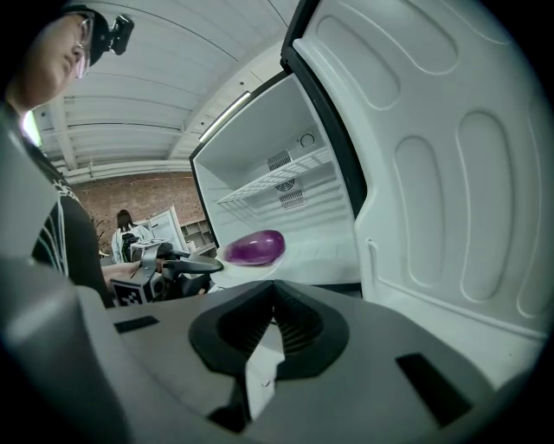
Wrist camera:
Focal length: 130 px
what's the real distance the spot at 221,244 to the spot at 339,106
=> About 16.8 in, straight-line.
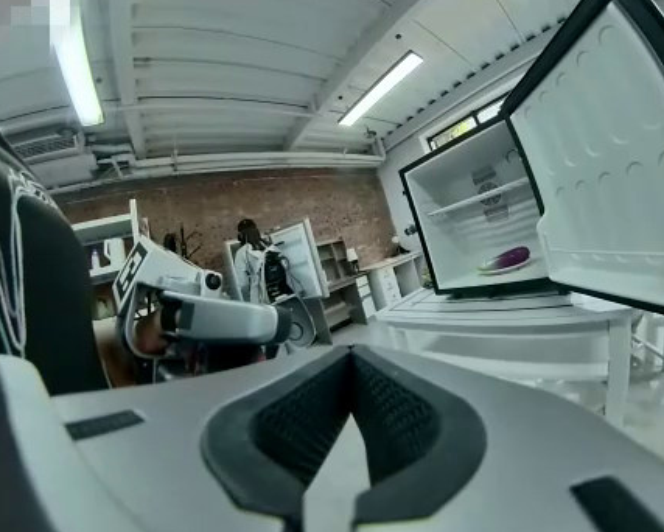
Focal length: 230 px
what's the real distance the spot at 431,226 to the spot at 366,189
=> About 140.9 in, straight-line.
